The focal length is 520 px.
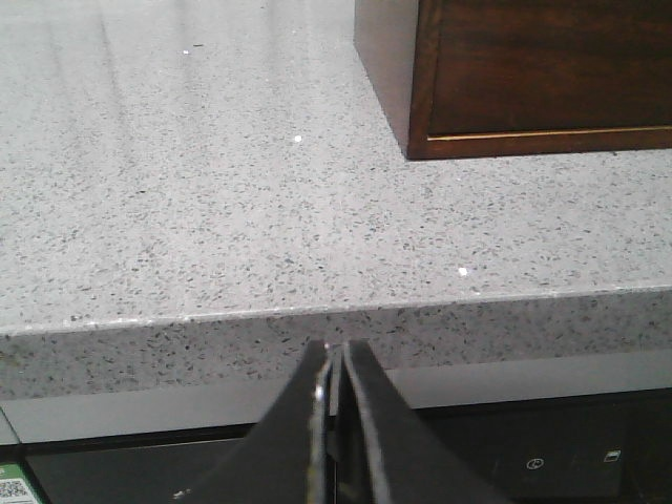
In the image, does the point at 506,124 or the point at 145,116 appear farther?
the point at 145,116

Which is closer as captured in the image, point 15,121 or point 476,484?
point 476,484

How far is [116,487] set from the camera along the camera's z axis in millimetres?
273

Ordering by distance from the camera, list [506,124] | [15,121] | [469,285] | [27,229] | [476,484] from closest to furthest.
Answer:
[476,484] < [469,285] < [27,229] < [506,124] < [15,121]

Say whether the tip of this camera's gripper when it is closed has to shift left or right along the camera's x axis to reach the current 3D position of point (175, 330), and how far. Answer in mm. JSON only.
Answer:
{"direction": "left", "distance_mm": 61}

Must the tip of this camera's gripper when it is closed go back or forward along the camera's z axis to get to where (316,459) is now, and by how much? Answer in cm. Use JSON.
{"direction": "back", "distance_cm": 4.7}

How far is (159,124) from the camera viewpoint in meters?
0.346

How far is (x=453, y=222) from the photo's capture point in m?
0.248

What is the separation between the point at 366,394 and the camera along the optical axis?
88 mm

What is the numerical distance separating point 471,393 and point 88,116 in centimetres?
30.1

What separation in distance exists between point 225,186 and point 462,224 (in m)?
0.125

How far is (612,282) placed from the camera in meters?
0.211

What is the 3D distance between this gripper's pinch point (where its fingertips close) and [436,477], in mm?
52

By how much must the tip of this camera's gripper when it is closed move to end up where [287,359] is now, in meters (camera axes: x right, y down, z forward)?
(-0.020, 0.020, 0.097)

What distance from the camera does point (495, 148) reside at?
29.9 centimetres

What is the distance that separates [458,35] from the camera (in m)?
0.262

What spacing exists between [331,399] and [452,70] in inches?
7.11

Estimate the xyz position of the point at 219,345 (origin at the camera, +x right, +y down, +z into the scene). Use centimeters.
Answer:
(-4.6, 4.5, 20.5)

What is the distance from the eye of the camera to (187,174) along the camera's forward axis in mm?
288

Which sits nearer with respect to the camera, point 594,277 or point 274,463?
point 274,463

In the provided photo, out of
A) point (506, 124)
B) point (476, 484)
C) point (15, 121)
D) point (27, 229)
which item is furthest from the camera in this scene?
point (15, 121)

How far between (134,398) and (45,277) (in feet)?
0.209

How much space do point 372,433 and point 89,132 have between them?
1.045ft

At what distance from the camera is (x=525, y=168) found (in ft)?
0.957

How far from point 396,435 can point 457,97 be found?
0.235 metres

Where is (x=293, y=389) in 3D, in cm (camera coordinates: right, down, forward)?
(-0.7, 2.7, 8.9)

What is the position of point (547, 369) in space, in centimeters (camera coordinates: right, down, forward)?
(9.5, 6.2, 23.6)
